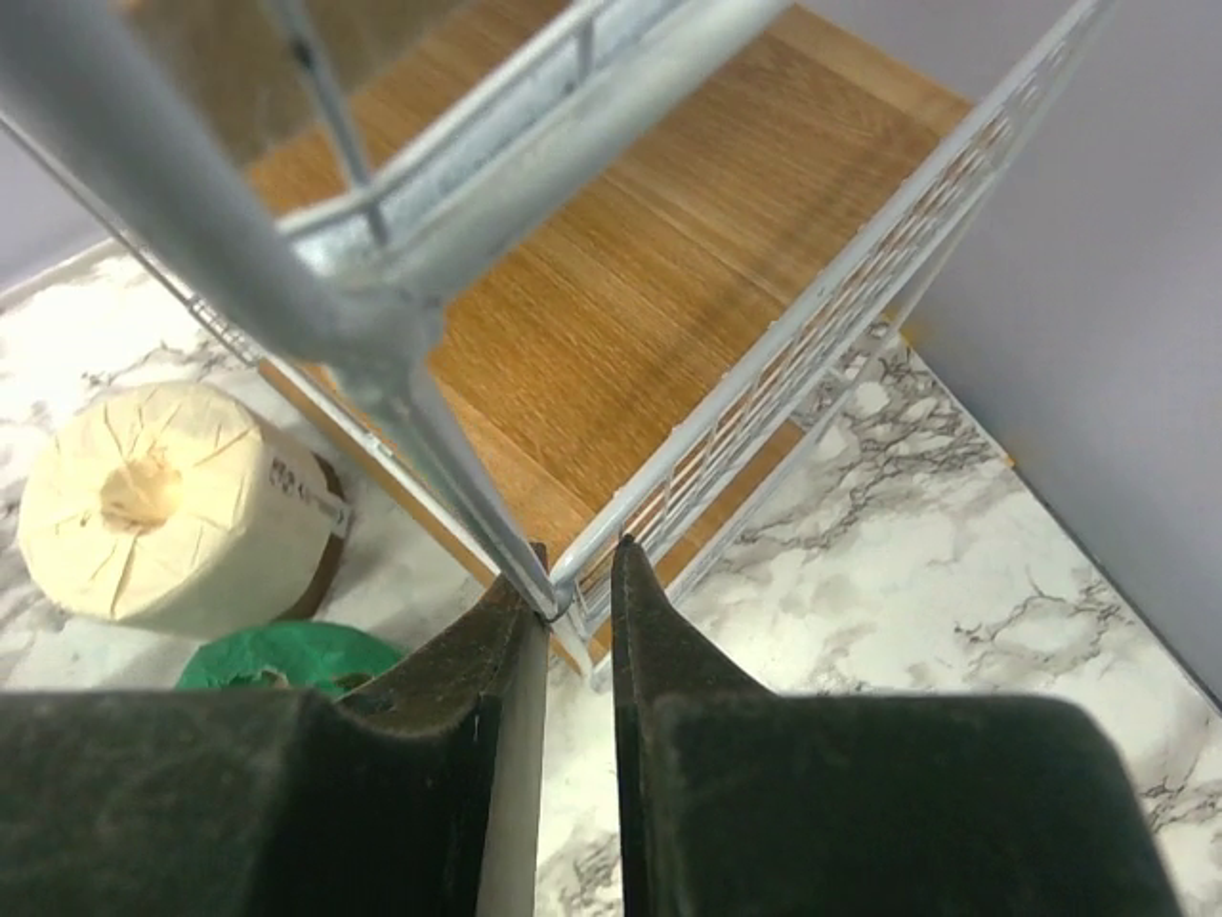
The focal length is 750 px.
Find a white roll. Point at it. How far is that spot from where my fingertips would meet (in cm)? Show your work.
Where the fingertips would meet: pixel (585, 562), depth ≈ 14.9 cm
White roll: pixel (176, 516), depth ≈ 33.4 cm
Ahead = object depth - fingertip depth = 33.4 - 14.9 = 18.5 cm
Right of the fingertips ≈ -19.1 cm
Down from the fingertips ≈ 0.5 cm
Distance = sqrt(ahead^2 + right^2 + down^2) = sqrt(18.5^2 + (-19.1)^2 + 0.5^2) = 26.6 cm
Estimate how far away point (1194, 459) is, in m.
0.370
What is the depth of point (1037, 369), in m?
0.426
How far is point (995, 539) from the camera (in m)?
0.434
